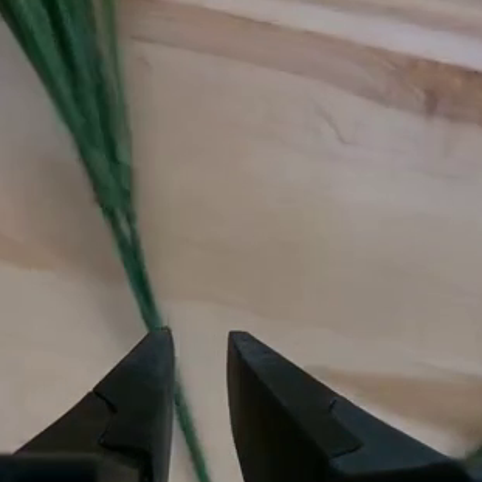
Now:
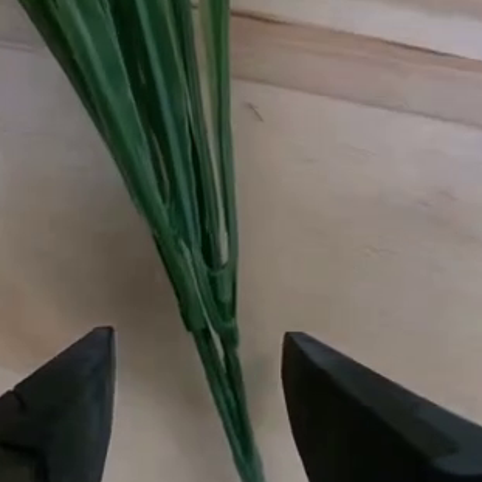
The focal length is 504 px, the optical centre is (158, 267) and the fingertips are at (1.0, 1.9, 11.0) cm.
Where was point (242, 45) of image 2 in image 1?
[133, 16]
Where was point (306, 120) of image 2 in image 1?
[180, 66]
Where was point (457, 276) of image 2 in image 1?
[289, 177]
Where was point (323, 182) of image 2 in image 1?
[195, 110]
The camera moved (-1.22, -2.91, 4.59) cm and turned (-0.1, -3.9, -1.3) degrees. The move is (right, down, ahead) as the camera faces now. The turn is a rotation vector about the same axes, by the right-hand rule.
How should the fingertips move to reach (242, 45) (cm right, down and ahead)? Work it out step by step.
Same point in image 1: (133, 16)
Lens distortion: small
With the camera's turn undone = (133, 16) rotated by (0.1, 3.9, 1.3) degrees = (173, 15)
Parallax in x = 173 - 242 = -69 px
Pixels from centre = 173 - 158 = 15 px
Depth = (focal length * move right - pixels from centre * move ahead) / parallax = (504 * (-1.22) - 15 * 4.59) / (-69) = (-614.88 - 68.85) / (-69) = -683.73 / (-69) = 9.9 cm
Right of the camera = (x - centre x) * depth / focal length = (242 - 158) * 9.9 / 504 = 1.7 cm
Down from the camera = (y - centre y) * depth / focal length = (45 - 267) * 9.9 / 504 = -4.4 cm
From the fingertips = (right, down, depth) - fingertips = (1.7, -4.4, 9.9) - (1.0, 1.9, 11.0) = (0.7, -6.3, -1.1) cm
Between the fingers? no
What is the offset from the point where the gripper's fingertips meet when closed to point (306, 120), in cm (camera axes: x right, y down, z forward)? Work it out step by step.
Same point in image 1: (180, 66)
Lens distortion: small
With the camera's turn undone = (180, 66) rotated by (0.1, 3.9, 1.3) degrees = (219, 65)
Parallax in x = 219 - 306 = -87 px
Pixels from centre = 219 - 158 = 61 px
Depth = (focal length * move right - pixels from centre * move ahead) / parallax = (504 * (-1.22) - 61 * 4.59) / (-87) = (-614.88 - 279.99) / (-87) = -894.87 / (-87) = 10.3 cm
Right of the camera = (x - centre x) * depth / focal length = (306 - 158) * 10.3 / 504 = 3.0 cm
Down from the camera = (y - centre y) * depth / focal length = (120 - 267) * 10.3 / 504 = -3.0 cm
From the fingertips = (right, down, depth) - fingertips = (3.0, -3.0, 10.3) - (1.0, 1.9, 11.0) = (2.0, -4.9, -0.7) cm
Between the fingers? no
